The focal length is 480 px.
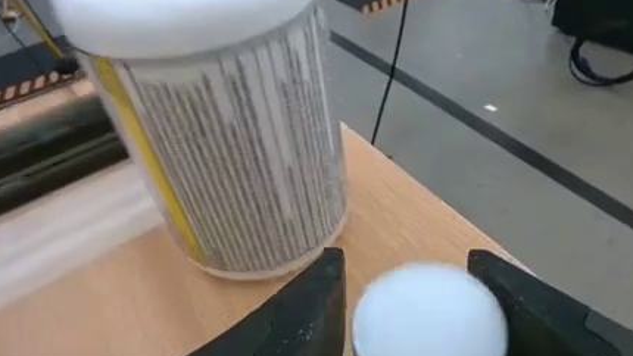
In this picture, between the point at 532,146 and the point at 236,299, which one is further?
the point at 532,146

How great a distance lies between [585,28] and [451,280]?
2.281 meters

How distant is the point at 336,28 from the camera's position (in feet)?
7.833

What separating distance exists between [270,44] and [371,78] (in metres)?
1.968

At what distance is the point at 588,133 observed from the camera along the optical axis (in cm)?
160.2

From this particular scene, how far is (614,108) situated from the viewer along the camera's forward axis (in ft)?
5.488

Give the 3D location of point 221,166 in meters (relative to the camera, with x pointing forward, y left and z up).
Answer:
(0.131, 0.025, 0.003)

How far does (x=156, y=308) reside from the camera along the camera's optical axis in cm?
16.5

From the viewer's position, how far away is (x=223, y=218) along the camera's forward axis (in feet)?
0.476

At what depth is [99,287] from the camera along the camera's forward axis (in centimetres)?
17.5

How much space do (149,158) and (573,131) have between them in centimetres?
177.7

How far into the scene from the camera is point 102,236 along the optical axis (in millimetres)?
192

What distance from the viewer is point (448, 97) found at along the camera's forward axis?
6.141ft

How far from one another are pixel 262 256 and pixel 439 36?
7.393ft

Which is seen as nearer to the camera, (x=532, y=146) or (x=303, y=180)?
(x=303, y=180)

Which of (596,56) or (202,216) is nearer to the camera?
(202,216)

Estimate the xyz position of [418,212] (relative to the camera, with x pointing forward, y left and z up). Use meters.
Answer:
(0.178, -0.039, -0.013)

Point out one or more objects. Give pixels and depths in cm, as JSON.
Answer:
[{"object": "small white-capped bottle", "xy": [429, 337], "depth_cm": 7.8}]
